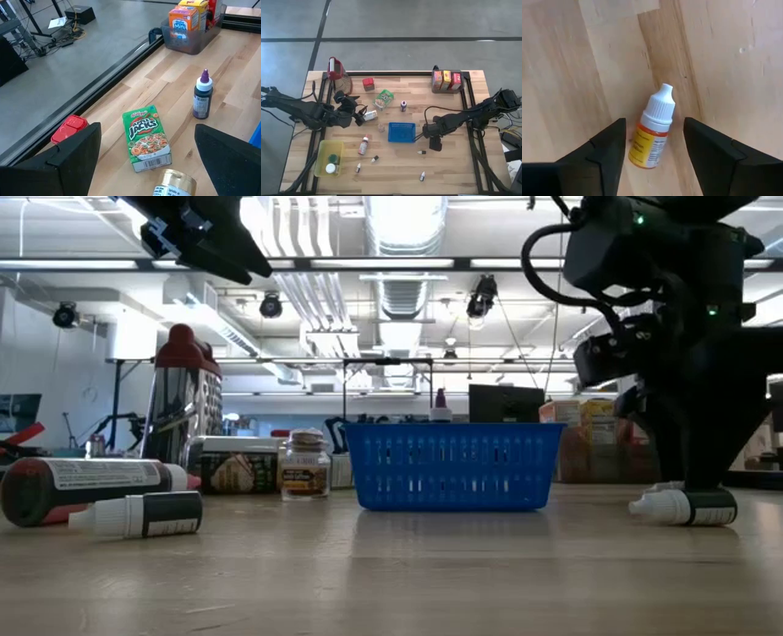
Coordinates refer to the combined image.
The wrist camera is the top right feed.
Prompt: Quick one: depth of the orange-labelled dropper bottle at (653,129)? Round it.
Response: About 0.10 meters from the camera.

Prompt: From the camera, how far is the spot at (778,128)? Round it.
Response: 0.11 meters.

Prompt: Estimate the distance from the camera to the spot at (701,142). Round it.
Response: I'd say 0.08 meters.

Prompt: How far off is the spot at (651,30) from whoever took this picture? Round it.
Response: It's about 0.10 meters away.

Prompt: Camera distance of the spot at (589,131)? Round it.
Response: The depth is 0.11 meters.

